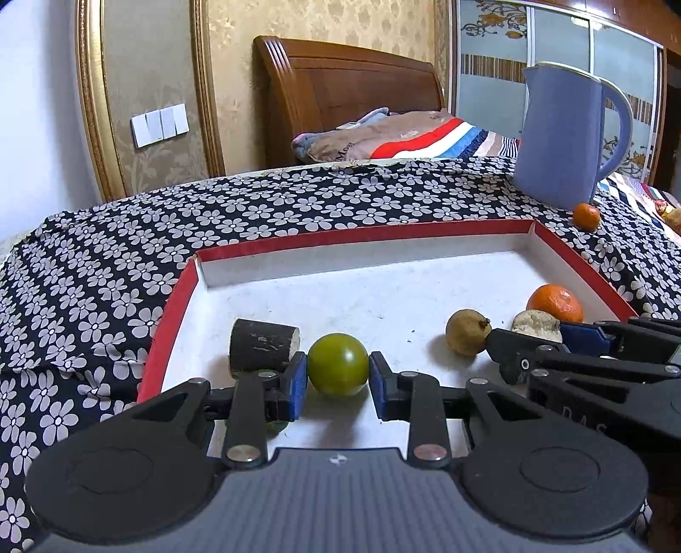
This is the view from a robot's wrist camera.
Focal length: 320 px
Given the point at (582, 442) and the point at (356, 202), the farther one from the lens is the point at (356, 202).
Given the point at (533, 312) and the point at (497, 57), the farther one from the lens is the point at (497, 57).
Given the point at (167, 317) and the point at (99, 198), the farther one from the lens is the point at (99, 198).
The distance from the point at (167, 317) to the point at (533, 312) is 222 millimetres.
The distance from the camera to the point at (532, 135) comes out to 401 millimetres.
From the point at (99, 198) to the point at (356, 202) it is 712 millimetres.
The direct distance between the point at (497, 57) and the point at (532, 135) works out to 3210 millimetres.
